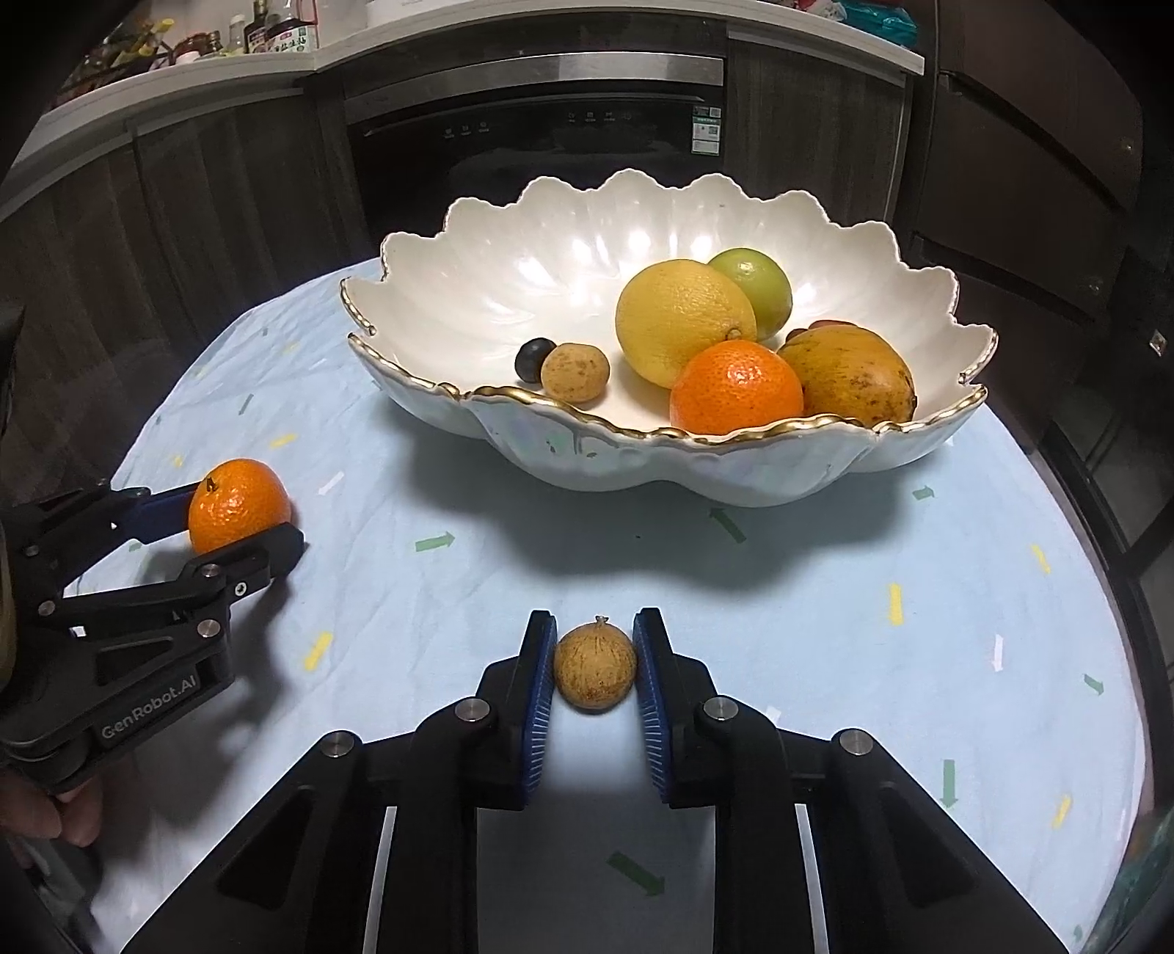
Depth to the lemon at (679, 306), please. Say it as you would aloud. Fifteen centimetres.
Please work out how wide the small tan fruit at (593, 657) is. Say it as you would aloud. Two centimetres.
What depth would a depth sensor at the camera report for the small tan fruit at (593, 657)? Say it as you would aloud. Eleven centimetres.
Please estimate how far the small tan fruit at (593, 657) lies from the lemon at (679, 306). Say it as you would aloud. Twelve centimetres.
